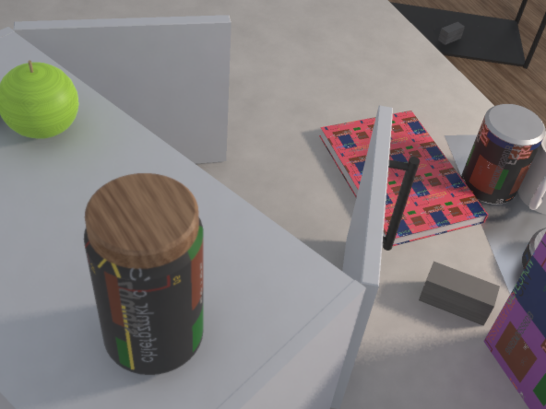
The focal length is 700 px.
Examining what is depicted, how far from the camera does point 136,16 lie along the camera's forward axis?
110.3 centimetres

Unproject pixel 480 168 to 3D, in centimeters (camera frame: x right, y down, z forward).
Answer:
(25.6, -4.5, 85.3)

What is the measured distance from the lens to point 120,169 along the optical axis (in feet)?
1.92

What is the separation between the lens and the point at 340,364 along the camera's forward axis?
597mm

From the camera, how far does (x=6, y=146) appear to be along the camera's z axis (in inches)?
23.33

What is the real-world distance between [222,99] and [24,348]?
1.408 feet

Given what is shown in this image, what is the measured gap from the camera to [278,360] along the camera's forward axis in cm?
47.3

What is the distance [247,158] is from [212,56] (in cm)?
17.1

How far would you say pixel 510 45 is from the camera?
2.38 metres

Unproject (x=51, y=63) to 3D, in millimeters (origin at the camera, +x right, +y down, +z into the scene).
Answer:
(-210, -134, 673)

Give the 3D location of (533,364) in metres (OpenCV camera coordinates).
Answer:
(0.254, 0.156, 0.665)

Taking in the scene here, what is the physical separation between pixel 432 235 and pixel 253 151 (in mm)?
255

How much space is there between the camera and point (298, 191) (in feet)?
2.86

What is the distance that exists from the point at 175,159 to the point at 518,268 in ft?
1.46

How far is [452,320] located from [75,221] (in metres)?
0.42

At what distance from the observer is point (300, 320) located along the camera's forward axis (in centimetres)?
49.7

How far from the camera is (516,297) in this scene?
2.187ft
